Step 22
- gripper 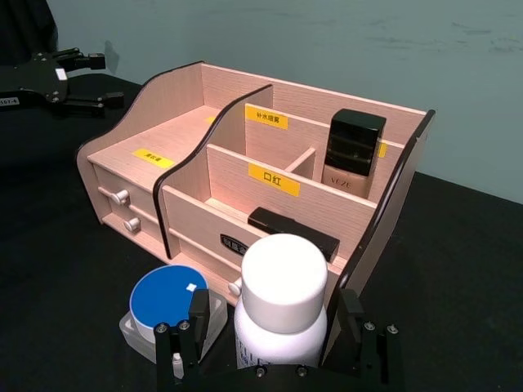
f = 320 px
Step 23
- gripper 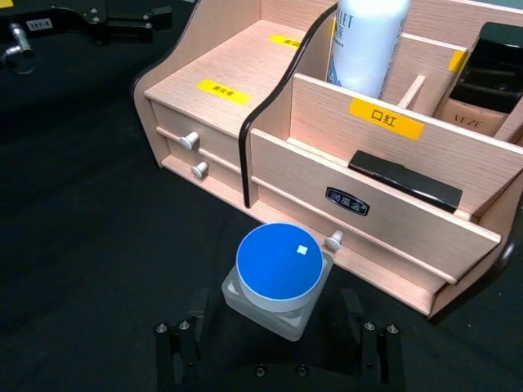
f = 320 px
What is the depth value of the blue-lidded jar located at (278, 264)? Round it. 20 centimetres
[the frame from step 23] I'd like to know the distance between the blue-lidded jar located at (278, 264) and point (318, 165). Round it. 7 centimetres
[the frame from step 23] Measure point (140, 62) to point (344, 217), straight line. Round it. 40 centimetres
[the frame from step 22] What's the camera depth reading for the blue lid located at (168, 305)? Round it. 22 centimetres
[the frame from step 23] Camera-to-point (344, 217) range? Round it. 22 centimetres
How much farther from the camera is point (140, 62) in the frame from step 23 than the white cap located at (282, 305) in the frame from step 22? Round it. 35 centimetres
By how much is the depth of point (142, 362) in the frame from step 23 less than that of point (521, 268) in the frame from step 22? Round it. 10 centimetres
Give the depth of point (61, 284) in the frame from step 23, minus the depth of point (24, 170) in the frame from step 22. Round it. -20 centimetres
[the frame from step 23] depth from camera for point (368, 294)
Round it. 24 centimetres
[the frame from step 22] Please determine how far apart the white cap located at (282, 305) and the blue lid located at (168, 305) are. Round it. 12 centimetres
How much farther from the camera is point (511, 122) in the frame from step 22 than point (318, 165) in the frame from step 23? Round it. 17 centimetres
